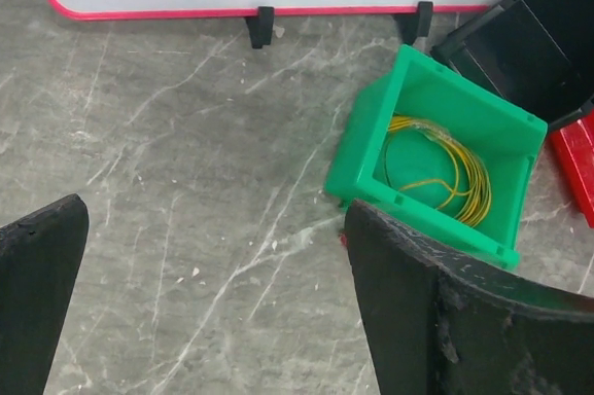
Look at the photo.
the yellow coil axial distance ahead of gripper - 13 cm
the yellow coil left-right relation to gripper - Right
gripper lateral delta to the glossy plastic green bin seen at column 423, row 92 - 16 cm right
